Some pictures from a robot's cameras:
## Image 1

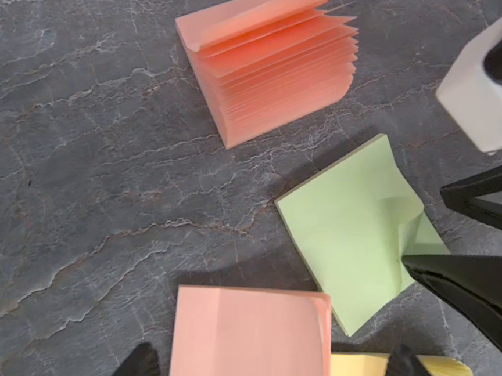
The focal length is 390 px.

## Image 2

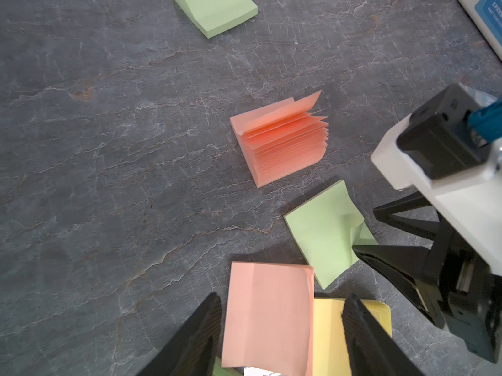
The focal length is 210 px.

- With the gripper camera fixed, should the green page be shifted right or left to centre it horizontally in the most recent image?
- left
